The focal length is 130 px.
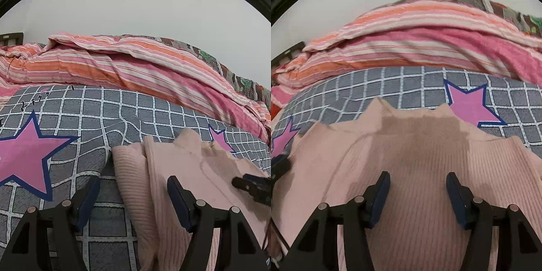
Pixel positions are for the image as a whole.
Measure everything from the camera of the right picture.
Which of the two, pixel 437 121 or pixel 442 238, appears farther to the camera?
pixel 437 121

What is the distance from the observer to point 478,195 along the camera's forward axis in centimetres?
9.5

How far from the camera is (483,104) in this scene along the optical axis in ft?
0.621

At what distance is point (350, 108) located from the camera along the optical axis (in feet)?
0.833

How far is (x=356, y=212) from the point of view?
63 millimetres

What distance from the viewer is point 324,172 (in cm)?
13.3

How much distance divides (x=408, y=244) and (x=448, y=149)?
104mm

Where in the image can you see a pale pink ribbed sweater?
(421, 150)

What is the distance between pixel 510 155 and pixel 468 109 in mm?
103

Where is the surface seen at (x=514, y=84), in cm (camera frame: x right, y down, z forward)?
(21.2, -10.8, 17.6)

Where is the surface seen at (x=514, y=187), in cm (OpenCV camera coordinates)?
(10.6, 5.0, 8.6)

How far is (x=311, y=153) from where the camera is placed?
149mm

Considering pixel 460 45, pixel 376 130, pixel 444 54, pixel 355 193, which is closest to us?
pixel 355 193

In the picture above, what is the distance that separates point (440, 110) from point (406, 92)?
0.274 ft

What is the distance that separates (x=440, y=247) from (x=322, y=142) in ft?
0.627

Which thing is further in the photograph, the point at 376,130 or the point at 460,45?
the point at 460,45

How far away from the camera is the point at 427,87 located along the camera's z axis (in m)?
0.222

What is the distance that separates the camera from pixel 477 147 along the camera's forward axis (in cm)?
13.4
